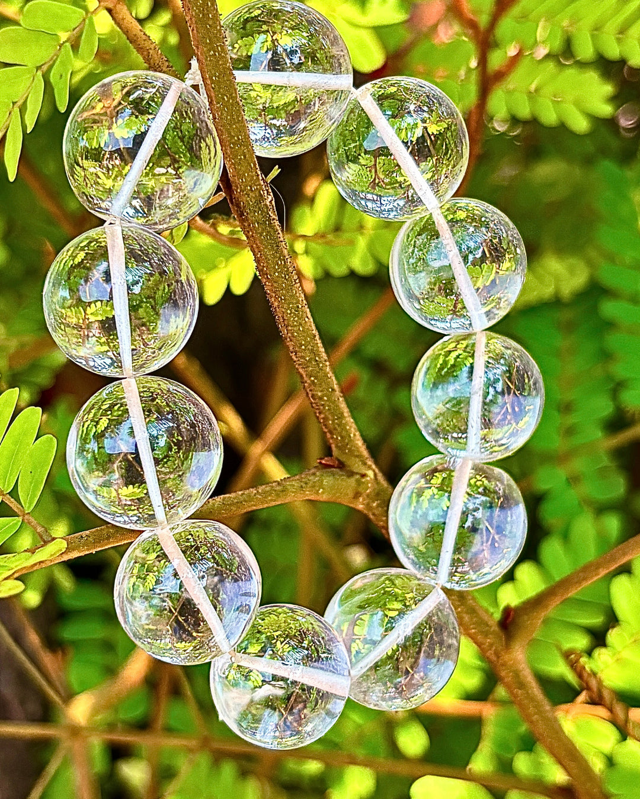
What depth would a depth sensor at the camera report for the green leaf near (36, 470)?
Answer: 146 mm
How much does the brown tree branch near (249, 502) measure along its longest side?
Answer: 43 mm
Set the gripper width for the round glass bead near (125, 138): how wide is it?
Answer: 17 mm
